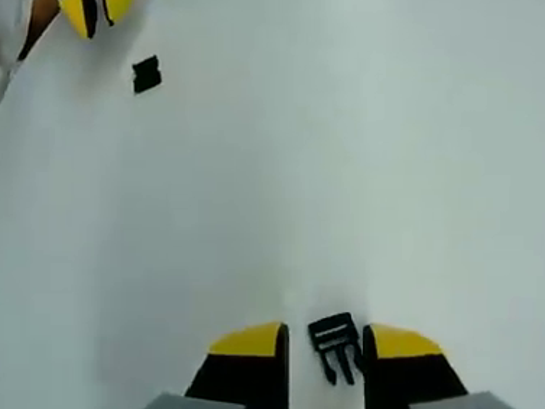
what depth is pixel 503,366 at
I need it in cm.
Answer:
11.0 cm, roughly.
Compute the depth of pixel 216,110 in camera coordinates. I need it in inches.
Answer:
7.1 in or so.
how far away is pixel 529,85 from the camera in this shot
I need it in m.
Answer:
It's 0.172 m away.
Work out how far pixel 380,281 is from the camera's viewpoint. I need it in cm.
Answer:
Estimated at 13.5 cm.
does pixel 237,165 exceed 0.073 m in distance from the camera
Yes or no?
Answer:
yes
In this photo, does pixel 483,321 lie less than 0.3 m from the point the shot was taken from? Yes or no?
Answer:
yes
